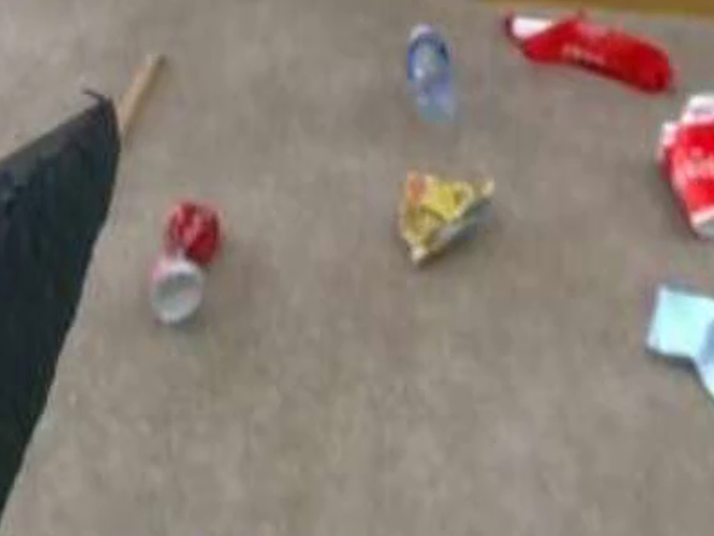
Query: Looking at this photo, is the surface at [607, 342] farther from the camera than the surface at [231, 173]?
Result: no
Query: What's the distance to the surface at [487, 44] from the camera position (centimeters)? Leave out the unit.
Result: 113.1
Query: I want the one farther from the camera, the surface at [625, 60] or the surface at [277, 218].
Result: surface at [625, 60]
Query: Check which of the surface at [578, 66] and the surface at [188, 242] is farther from the camera.
Result: surface at [578, 66]
Query: distance from the surface at [188, 242] to the surface at [607, 342] (centimeters)? Leave out the unit.
Result: 39.5
Query: Roughly how far is the surface at [277, 218] from the surface at [231, 173] in the actual scene (centimeters)? Leave out the unit.
Result: 8.2
Query: The surface at [578, 66] to the surface at [625, 60], how far (centimeters)? Leave out the unit.
Result: 6.6
